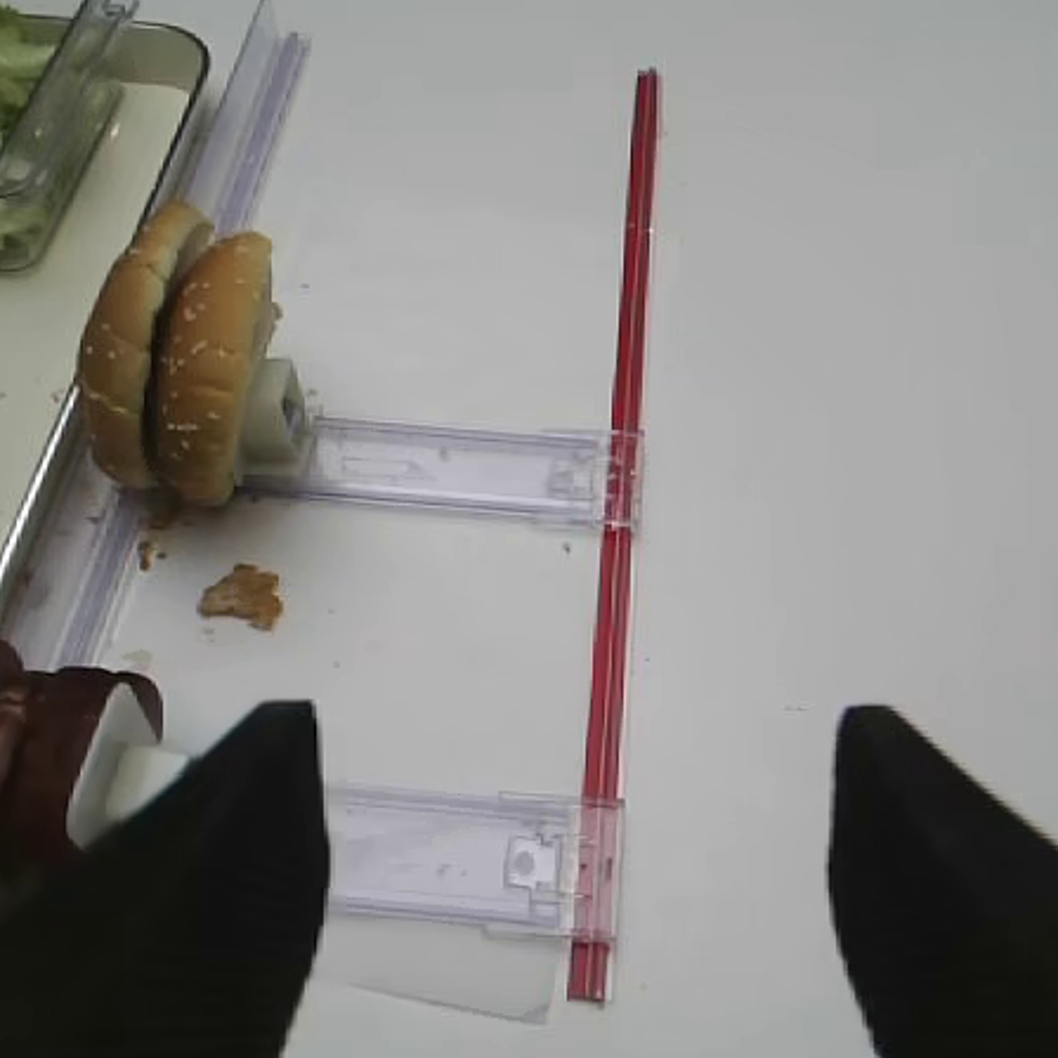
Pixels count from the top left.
Does the brown crumb measure less than 2.2 in from side to side? -> yes
Estimate the distance between the camera and the brown crumb. Tell me briefly. -> It's roughly 14.7 in from the lens.
